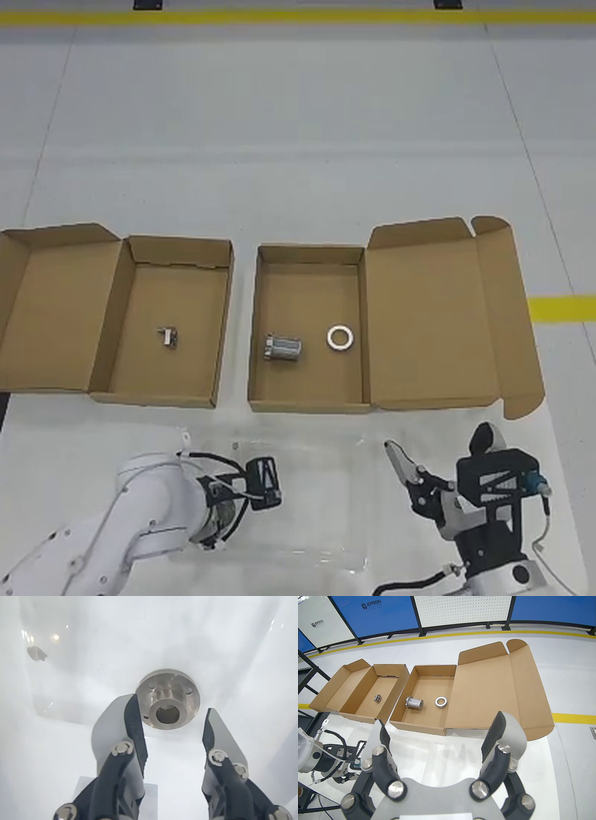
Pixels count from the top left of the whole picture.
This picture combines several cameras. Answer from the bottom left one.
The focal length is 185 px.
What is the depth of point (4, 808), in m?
0.239
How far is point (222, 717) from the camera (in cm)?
17.6
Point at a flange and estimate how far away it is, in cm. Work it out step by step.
Pixel: (167, 699)
Edges: (161, 670), (176, 728)
Size in pixels = √((176 − 161)² + (728 − 670)²) = 60 px
Real size ≈ 4.8 cm
Depth = focal length × real size / size in pixels = 185 × 4.8 / 60 = 14.8 cm
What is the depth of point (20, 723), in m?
0.161
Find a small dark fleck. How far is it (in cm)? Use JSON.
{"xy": [36, 653], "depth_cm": 13.2}
